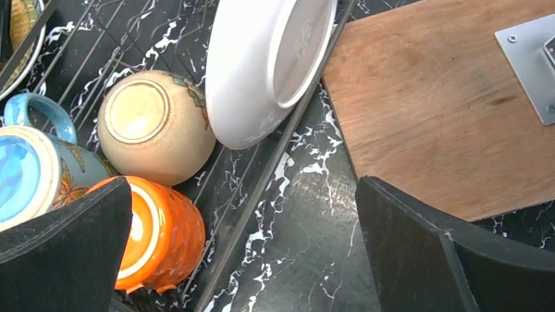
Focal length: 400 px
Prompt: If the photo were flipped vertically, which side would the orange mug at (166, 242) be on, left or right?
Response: Left

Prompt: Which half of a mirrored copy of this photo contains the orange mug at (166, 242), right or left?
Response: Right

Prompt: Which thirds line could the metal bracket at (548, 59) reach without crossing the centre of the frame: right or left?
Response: Right

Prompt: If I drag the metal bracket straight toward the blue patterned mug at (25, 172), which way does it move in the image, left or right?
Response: Left

